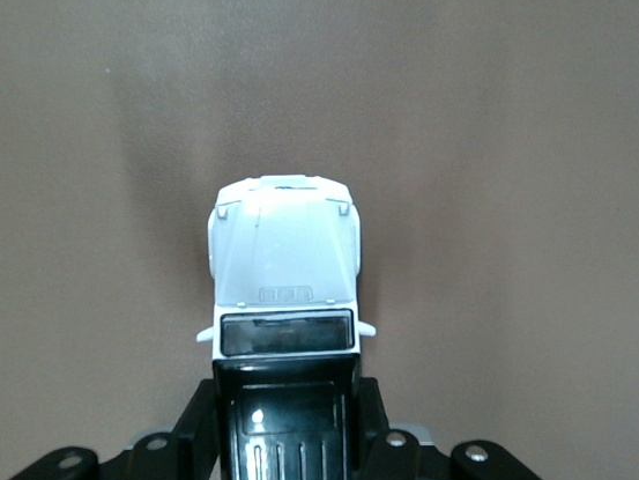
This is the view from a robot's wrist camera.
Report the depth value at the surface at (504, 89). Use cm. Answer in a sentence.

Relative to the camera, the surface at (504, 89) sits at a depth of 17.1 cm.

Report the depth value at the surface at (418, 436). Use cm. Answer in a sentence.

Relative to the camera, the surface at (418, 436) sits at a depth of 16.0 cm.

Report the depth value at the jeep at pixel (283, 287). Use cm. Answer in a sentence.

Relative to the camera, the jeep at pixel (283, 287) sits at a depth of 14.1 cm.

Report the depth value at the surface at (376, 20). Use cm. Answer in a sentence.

Relative to the camera, the surface at (376, 20) sits at a depth of 16.3 cm.

